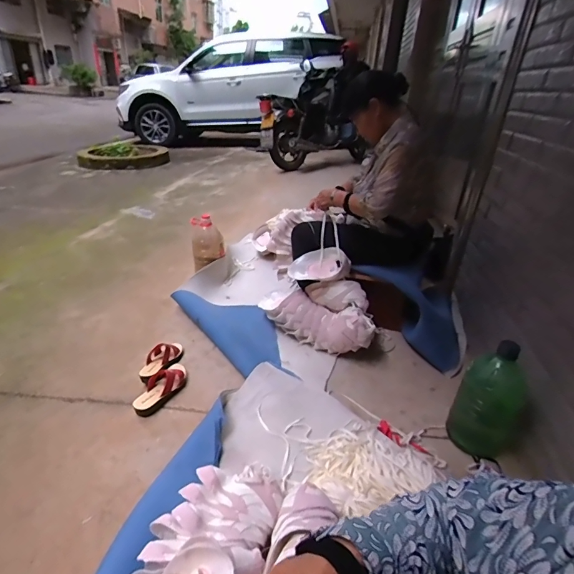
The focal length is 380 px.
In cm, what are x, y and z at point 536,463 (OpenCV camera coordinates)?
(66.1, 46.8, 101.6)

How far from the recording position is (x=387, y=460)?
1017mm

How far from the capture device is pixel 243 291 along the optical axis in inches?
77.16

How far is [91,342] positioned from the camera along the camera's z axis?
1.59 meters

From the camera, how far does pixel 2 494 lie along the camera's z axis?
959 mm

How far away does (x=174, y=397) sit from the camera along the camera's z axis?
51.20 inches

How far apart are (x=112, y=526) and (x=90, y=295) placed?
4.227ft

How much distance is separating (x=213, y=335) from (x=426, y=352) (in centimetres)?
84.7

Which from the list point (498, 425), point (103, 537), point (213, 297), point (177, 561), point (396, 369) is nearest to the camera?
point (177, 561)

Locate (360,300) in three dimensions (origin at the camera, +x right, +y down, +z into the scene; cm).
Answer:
(27.7, 5.1, 144.7)

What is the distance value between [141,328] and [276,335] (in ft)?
1.86

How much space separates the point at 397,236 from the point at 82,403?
1332 mm

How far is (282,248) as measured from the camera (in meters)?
1.75

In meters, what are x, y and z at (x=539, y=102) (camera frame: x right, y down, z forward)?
(0.874, -0.641, 1.326)

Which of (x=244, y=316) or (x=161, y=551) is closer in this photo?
(x=161, y=551)

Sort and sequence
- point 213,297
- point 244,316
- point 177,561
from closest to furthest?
point 177,561, point 244,316, point 213,297

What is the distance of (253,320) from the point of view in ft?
5.40

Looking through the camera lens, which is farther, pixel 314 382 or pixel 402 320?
pixel 402 320

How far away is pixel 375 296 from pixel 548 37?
3.824 feet

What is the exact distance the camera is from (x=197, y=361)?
4.808 ft

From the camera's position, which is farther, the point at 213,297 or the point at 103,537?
the point at 213,297

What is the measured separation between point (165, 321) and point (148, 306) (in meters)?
0.21

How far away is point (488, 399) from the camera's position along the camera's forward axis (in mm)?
1031
